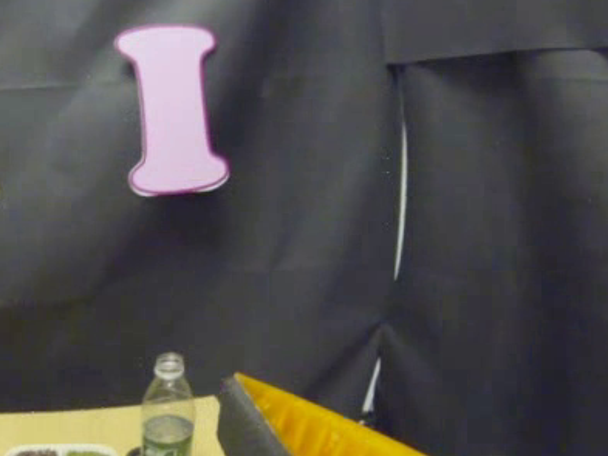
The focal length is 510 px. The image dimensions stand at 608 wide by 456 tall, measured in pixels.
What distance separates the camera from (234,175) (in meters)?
0.817

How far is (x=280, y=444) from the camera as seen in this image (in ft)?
0.376

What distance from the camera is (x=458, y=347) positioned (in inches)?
33.02

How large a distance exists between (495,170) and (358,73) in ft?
1.069

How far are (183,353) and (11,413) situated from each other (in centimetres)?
31.8

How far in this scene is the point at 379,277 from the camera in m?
0.982

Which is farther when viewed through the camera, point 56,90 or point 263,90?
point 263,90

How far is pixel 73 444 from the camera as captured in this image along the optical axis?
0.574 m

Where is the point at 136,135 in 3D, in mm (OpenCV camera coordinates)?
(-252, -162, 723)

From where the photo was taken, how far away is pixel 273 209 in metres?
0.861

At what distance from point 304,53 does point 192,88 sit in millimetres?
237

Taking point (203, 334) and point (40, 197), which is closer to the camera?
point (40, 197)

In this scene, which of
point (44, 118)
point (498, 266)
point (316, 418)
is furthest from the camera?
point (498, 266)

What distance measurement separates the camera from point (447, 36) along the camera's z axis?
30.98 inches

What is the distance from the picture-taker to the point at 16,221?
2.138ft

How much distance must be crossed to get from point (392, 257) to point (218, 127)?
1.465ft

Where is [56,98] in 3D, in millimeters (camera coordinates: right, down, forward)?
(-364, -227, 665)

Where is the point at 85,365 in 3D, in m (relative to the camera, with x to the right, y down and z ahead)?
(-0.336, 0.263, 0.734)

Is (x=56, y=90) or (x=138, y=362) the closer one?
(x=56, y=90)

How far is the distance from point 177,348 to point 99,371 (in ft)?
0.450

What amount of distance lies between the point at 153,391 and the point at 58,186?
0.386 meters

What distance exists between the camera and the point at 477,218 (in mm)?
810

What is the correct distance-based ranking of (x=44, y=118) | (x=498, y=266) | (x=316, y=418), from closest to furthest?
(x=316, y=418)
(x=44, y=118)
(x=498, y=266)
